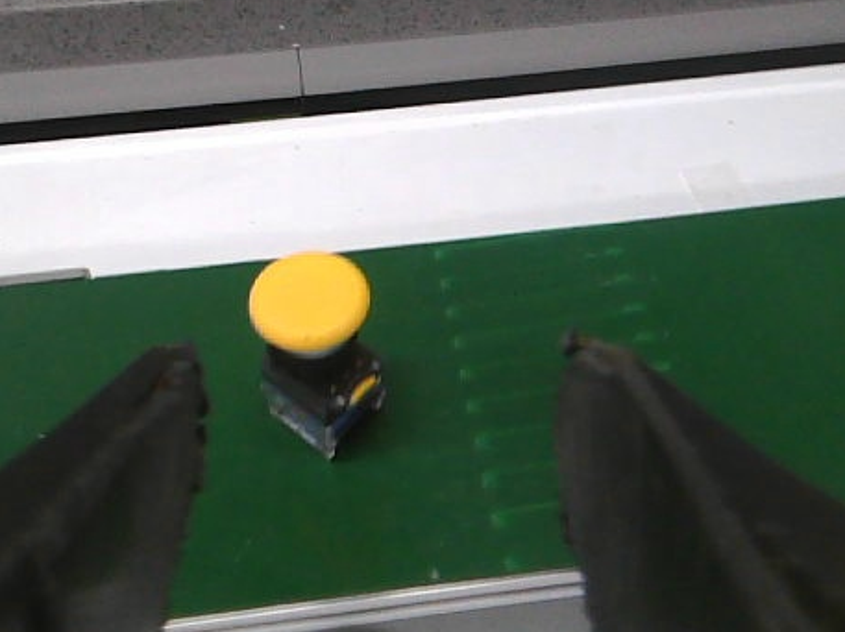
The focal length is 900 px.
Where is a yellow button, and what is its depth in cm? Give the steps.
Location: (309, 300)
Opposite edges: (250, 302), (368, 302)
Size in pixels = 368 - 250 = 118 px
Real size ≈ 3.9 cm
Depth = focal length × real size / size in pixels = 900 × 3.9 / 118 = 29.7 cm
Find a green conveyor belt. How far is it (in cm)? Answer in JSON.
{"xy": [814, 320], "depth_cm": 36.2}
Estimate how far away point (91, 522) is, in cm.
8.1
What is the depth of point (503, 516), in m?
0.31
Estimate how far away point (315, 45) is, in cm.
51.7
